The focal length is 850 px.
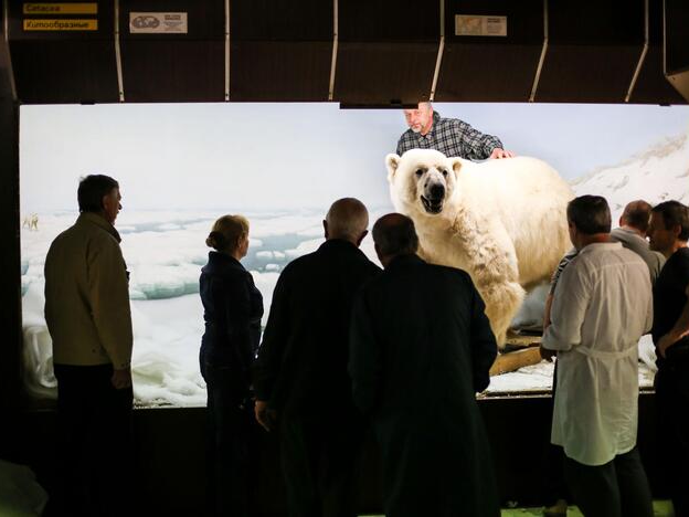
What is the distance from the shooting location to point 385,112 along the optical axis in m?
4.90

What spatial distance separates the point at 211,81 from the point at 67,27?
2.54 feet

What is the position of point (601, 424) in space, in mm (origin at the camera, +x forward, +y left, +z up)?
(3909, -1175, -761)

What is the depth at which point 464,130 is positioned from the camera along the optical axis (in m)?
4.97

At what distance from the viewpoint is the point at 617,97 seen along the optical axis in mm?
4912

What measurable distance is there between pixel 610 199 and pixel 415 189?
3.88 feet

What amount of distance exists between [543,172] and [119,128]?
2.46 m

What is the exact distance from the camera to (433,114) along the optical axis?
4.91m

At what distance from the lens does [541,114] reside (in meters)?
5.01

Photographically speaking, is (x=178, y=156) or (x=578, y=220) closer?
(x=578, y=220)

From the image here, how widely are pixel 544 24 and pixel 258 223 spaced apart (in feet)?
6.30

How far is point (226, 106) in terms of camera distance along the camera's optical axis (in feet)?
15.7

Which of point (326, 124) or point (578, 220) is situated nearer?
point (578, 220)

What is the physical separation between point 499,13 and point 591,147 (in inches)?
40.6

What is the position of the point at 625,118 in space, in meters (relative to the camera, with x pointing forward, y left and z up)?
(5.10, -1.68, 0.83)

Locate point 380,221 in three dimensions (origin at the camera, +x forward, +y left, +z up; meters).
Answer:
(3.40, -0.14, 0.15)

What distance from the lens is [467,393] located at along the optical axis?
10.4 ft

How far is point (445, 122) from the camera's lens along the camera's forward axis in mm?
4925

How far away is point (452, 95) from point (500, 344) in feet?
4.85

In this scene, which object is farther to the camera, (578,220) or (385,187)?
(385,187)

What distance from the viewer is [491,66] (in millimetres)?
4714
